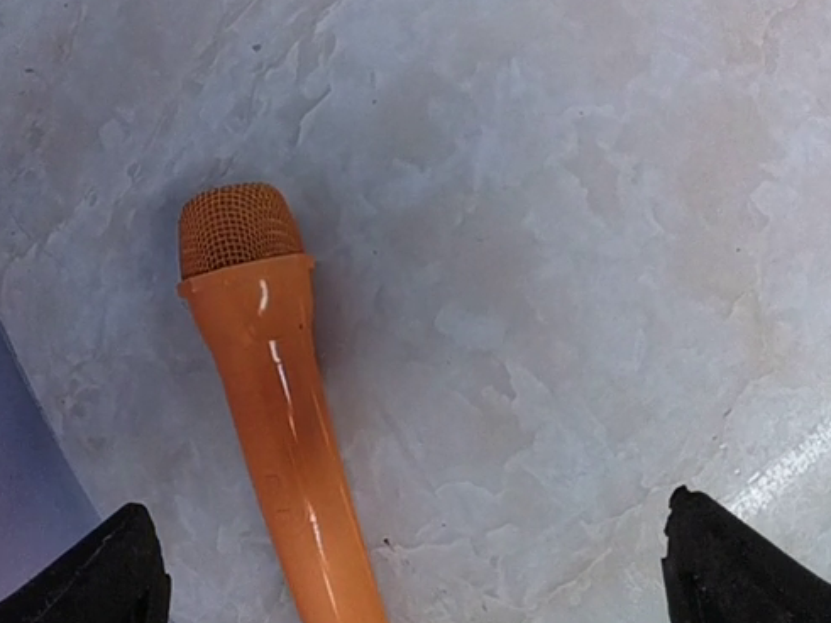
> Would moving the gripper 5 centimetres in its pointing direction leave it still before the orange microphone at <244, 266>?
yes
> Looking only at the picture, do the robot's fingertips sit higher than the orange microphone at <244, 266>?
no
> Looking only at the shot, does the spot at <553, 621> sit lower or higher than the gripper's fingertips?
lower
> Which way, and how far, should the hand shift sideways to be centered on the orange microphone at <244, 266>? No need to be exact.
left 5 centimetres
